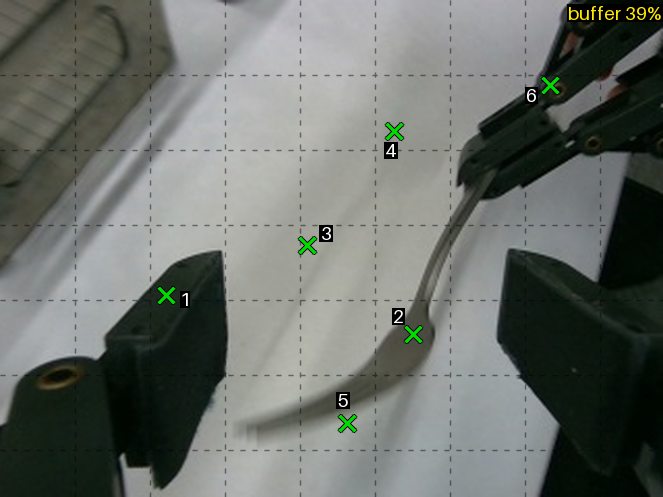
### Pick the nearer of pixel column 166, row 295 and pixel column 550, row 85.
pixel column 166, row 295

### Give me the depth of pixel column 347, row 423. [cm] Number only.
19.3

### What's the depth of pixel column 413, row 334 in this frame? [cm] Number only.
20.7

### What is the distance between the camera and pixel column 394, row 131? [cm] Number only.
24.7

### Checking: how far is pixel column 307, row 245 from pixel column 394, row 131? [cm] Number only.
8.3

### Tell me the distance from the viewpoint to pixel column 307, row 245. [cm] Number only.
21.8

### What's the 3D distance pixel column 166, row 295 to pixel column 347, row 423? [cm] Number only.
13.7

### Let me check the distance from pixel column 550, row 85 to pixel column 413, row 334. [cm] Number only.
11.6

